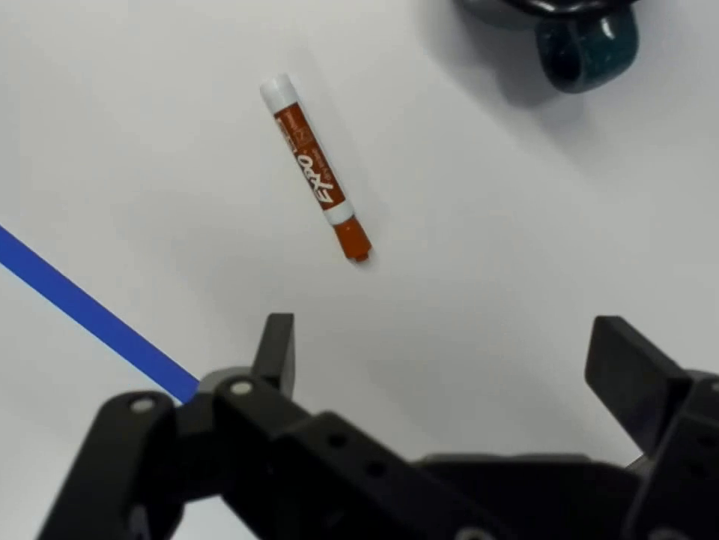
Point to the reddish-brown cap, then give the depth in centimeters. x=353, y=236, 34.6 cm
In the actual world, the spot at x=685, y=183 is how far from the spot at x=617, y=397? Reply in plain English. It's about 24.5 cm.
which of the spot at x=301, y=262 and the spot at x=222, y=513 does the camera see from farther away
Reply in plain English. The spot at x=222, y=513 is the more distant one.
